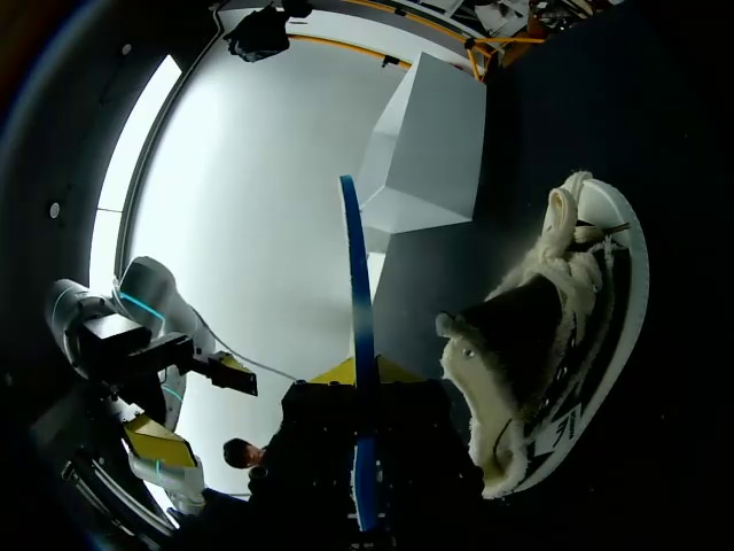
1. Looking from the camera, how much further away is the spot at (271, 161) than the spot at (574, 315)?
1226 mm
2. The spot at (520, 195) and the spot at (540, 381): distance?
234 mm
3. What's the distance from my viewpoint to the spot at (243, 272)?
1361 mm
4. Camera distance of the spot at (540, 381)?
80 mm
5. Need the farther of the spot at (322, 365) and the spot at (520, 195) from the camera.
the spot at (322, 365)
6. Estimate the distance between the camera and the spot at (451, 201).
320 mm
